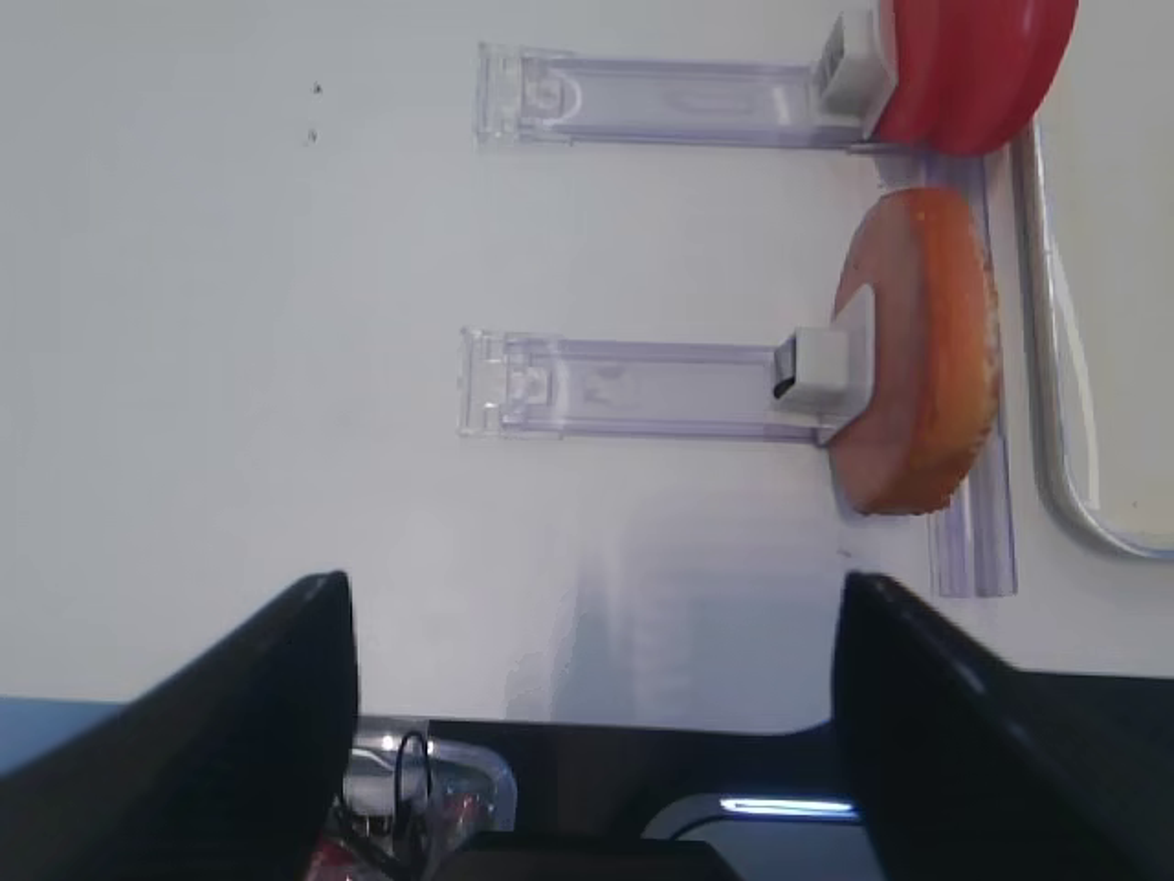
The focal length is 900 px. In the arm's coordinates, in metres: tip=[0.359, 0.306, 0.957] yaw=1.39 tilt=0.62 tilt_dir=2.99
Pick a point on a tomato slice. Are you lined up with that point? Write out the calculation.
Tomato slice: at (1004, 28)
Spot straight below the gripper: (601, 618)
Gap right in the image: about 0.125 m
Gap up in the image: about 0.172 m
Image right, in the arm's axes = (cos(yaw), sin(yaw)) = (cos(1.39), sin(1.39)) = (0.180, 0.984)
Image up, in the arm's axes = (-sin(yaw), cos(yaw)) = (-0.984, 0.180)
Move = gap right * image right + gap up * image up = 0.125 * (0.180, 0.984) + 0.172 * (-0.984, 0.180) = (-0.147, 0.154) m
New position = tip + move = (0.359, 0.306) + (-0.147, 0.154) = (0.212, 0.460) m
Distance to move = sqrt((-0.147)^2 + 0.154^2) = 0.213 m
Lined up (within 0.02 m)? 0.213 >= 0.02, so no
